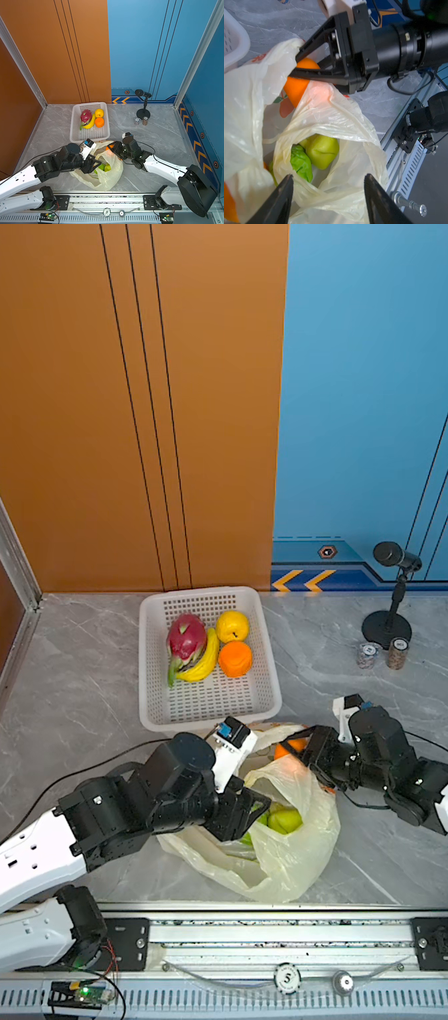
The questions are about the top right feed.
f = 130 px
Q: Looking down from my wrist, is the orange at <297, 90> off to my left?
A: yes
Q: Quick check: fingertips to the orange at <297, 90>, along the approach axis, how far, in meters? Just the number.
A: 0.081
